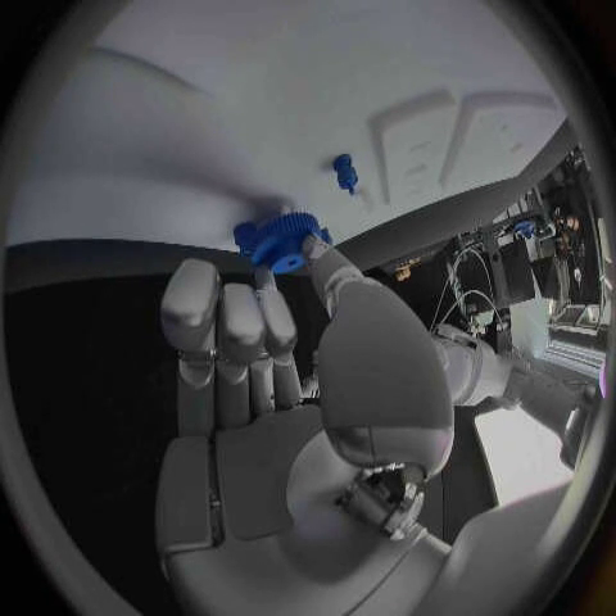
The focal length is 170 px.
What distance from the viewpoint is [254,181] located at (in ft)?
0.326

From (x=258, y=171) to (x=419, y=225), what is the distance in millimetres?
319

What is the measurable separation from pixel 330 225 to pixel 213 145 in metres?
0.152

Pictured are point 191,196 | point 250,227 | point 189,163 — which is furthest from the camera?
point 250,227

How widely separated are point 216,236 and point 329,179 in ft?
0.347

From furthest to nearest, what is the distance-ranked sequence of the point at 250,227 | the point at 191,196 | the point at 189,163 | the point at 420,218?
the point at 420,218 > the point at 250,227 > the point at 191,196 > the point at 189,163

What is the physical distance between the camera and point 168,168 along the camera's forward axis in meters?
0.063

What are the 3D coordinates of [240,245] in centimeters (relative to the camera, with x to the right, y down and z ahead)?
(-5.5, -4.4, 14.3)

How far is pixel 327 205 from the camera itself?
6.03 inches

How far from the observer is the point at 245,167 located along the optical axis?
86mm

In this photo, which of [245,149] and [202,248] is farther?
[202,248]

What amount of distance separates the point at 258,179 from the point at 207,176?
1.29 inches

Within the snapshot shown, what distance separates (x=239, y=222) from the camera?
136 mm

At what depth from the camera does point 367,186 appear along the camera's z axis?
0.439ft

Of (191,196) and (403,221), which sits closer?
(191,196)

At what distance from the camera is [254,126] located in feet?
0.209

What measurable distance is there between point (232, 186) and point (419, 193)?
0.607 feet

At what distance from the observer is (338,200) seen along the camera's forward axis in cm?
14.8

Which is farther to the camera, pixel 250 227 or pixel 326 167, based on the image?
pixel 250 227

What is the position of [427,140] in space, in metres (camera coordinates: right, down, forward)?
(0.085, -0.091, 0.078)

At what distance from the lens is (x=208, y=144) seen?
63 mm

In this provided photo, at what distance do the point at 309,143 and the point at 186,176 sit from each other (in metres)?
0.071

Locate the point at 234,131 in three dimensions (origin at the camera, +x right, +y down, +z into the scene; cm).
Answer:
(-3.3, -6.7, 6.2)
